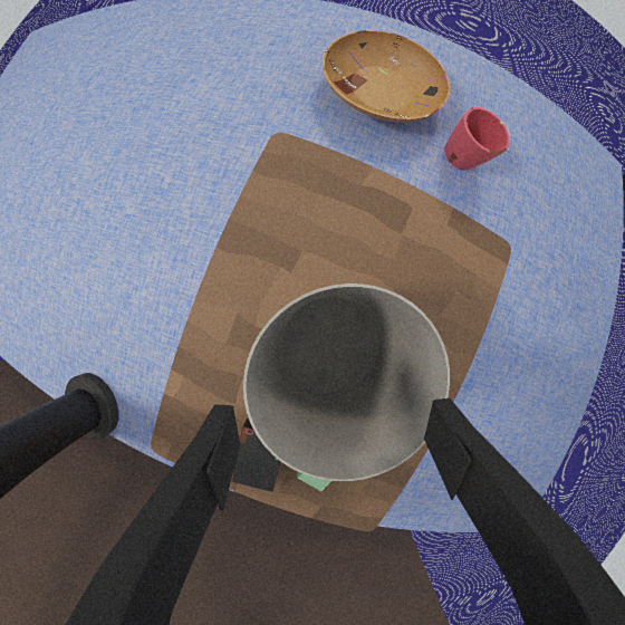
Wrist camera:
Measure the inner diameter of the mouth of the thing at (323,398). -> 11.6 cm.
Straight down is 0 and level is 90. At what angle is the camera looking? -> 3 degrees.
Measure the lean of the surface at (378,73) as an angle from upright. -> 90 degrees.
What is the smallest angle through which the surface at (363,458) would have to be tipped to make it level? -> 90 degrees.
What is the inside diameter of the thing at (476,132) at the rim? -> 5.3 cm.
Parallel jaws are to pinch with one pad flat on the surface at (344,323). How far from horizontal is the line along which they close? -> 90 degrees.
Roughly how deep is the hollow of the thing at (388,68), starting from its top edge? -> 3.8 cm.
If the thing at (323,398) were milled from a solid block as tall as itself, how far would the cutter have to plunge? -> 15.4 cm.
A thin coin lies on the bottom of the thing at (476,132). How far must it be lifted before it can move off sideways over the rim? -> 6.3 cm.
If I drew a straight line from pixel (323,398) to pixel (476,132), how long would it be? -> 35.7 cm.
